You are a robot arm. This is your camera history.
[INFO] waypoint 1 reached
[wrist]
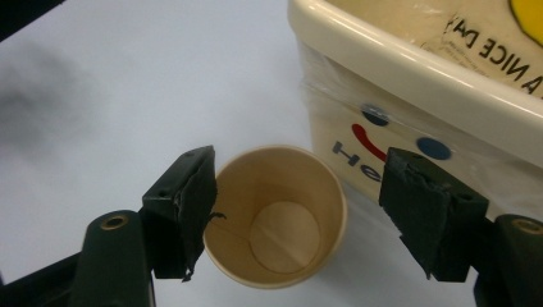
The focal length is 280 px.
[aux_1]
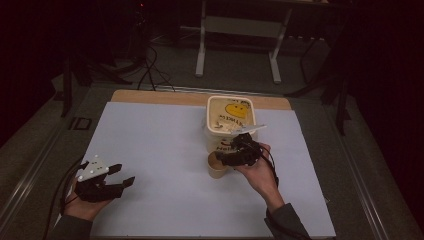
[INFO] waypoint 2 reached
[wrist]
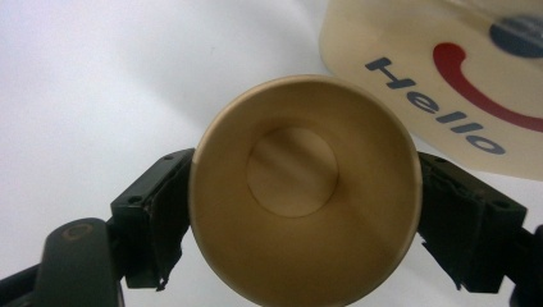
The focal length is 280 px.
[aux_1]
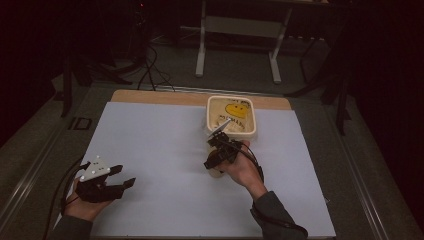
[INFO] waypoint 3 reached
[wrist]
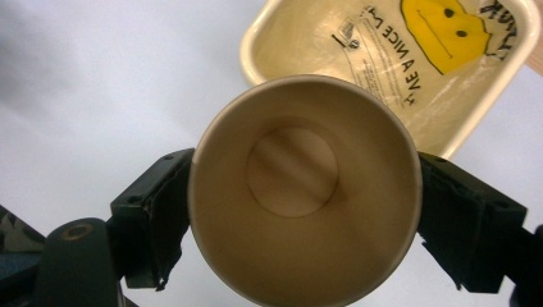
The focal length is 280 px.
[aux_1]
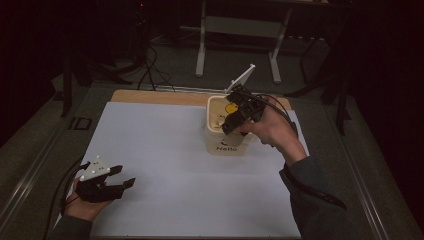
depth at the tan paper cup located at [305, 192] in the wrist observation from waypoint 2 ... 16.2 cm
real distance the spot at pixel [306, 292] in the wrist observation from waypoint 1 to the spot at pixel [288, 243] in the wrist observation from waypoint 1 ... 3.5 cm
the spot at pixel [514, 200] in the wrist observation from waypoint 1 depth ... 10.5 cm
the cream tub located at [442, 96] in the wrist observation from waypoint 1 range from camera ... 8.8 cm
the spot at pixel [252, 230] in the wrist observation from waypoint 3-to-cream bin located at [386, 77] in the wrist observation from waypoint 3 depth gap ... 19.1 cm
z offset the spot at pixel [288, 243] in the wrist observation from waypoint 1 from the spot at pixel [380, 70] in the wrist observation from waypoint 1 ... 11.0 cm
